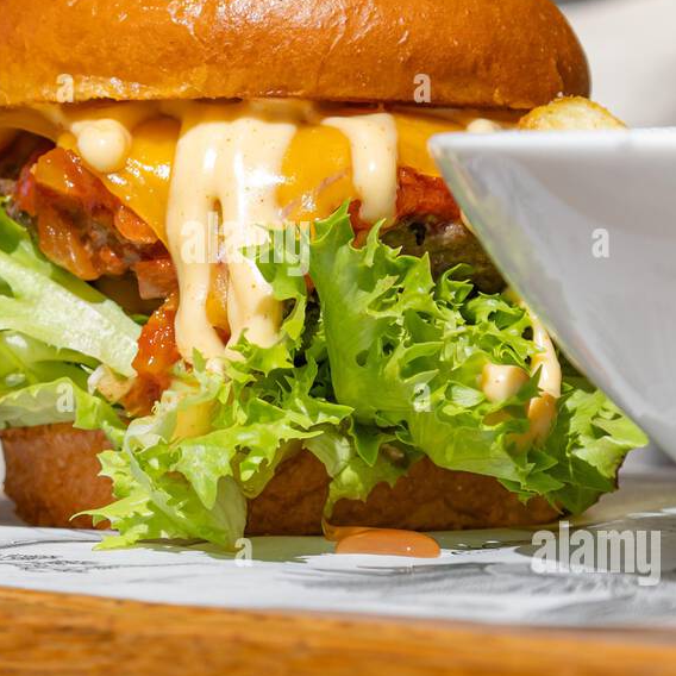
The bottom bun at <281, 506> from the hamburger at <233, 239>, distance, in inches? roughly 1.9 in
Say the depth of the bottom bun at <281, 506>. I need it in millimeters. roughly 494 mm
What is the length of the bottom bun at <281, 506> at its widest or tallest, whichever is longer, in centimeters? roughly 9.9 cm
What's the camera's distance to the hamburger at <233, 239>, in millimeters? roughly 484 mm
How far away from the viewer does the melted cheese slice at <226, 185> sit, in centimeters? roughly 48.7 cm
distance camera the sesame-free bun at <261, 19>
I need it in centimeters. roughly 49.0 cm
